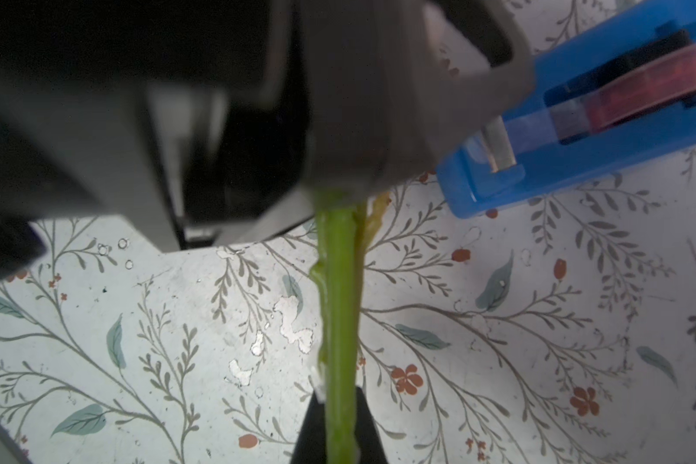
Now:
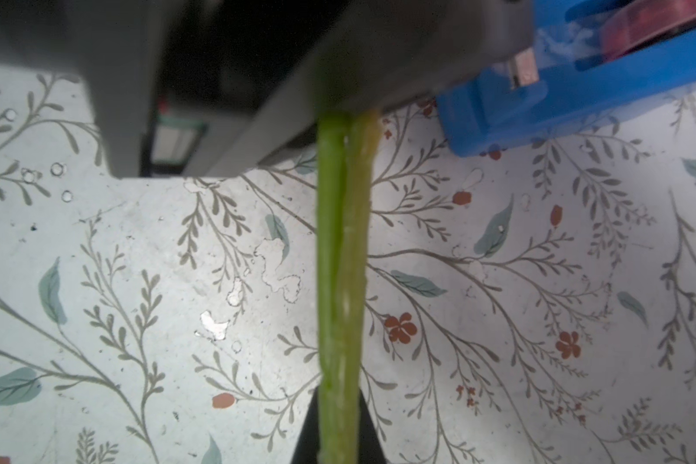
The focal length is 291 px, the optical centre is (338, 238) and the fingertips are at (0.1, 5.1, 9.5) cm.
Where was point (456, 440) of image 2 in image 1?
out of view
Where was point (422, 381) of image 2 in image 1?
[431, 433]
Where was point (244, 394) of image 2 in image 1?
[266, 436]
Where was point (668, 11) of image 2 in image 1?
[640, 93]
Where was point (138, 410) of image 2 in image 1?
[178, 446]
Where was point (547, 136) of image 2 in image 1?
[544, 195]
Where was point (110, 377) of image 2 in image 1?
[157, 415]
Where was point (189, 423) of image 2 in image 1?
[219, 460]
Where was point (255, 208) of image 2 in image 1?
[273, 270]
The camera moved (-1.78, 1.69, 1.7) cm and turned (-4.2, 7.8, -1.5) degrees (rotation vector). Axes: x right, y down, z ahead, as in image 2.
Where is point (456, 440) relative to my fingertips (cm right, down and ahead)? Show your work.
Match in image 1: out of view, so can't triangulate
Estimated depth ≈ 14.9 cm
Right of the camera ≈ 6.1 cm
Down from the camera ≈ 9.7 cm
From the fingertips = (right, down, depth) − fingertips = (6.1, 9.7, 14.9) − (0.1, 5.1, 9.5) = (6.0, 4.6, 5.4) cm
Between the fingers? no
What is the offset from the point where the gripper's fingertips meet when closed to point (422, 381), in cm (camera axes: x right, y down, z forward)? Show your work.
Match in image 1: (431, 433)
Lens distortion: small
Corrected for the turn = (431, 433) rotated by (4.2, -7.8, 1.5) degrees = (381, 400)
Disparity in x = 381 − 422 = -41 px
Pixels from centre = 381 − 338 = 43 px
Depth = (focal length × move right − pixels from centre × move ahead) ÷ disparity = (291 × (-1.78) − 43 × 1.7) ÷ (-41) = (-517.98 − 73.1) ÷ (-41) = -591.08 ÷ (-41) = 14.4 cm
Right of the camera ≈ 4.2 cm
Down from the camera ≈ 6.6 cm
From the fingertips = (right, down, depth) − fingertips = (4.2, 6.6, 14.4) − (0.1, 5.1, 9.5) = (4.1, 1.5, 4.9) cm
Between the fingers? no
